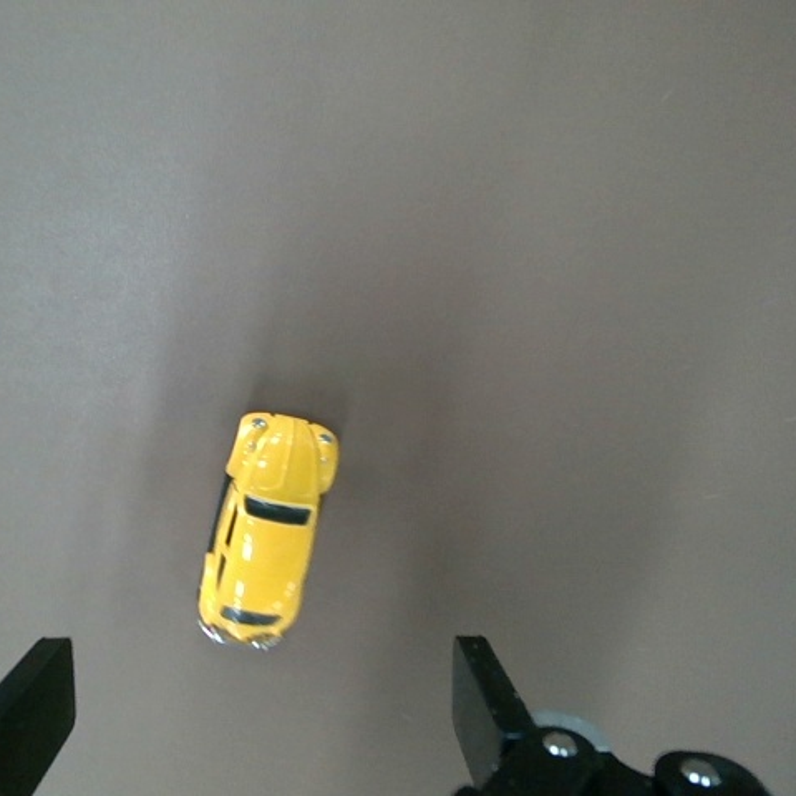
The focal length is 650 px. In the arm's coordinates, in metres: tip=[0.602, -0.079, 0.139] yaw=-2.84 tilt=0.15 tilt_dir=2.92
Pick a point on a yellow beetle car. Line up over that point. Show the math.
Yellow beetle car: at (284, 456)
Going straight down, the gripper lands at: (246, 506)
Error right in the image ≈ 0.018 m
Error up in the image ≈ 0.020 m
Image right, in the arm's axes = (cos(yaw), sin(yaw)) = (cos(-2.84), sin(-2.84)) = (-0.955, -0.297)
Image up, in the arm's axes = (-sin(yaw), cos(yaw)) = (0.297, -0.955)
Move = error right × image right + error up × image up = 0.018 × (-0.955, -0.297) + 0.020 × (0.297, -0.955) = (-0.011, -0.024) m
Target = tip + move = (0.602, -0.079) + (-0.011, -0.024) = (0.591, -0.103) m
Length of the move = √((-0.011)² + (-0.024)²) = 0.026 m
Lined up already (within 0.02 m)? 0.026 ≥ 0.02, so no
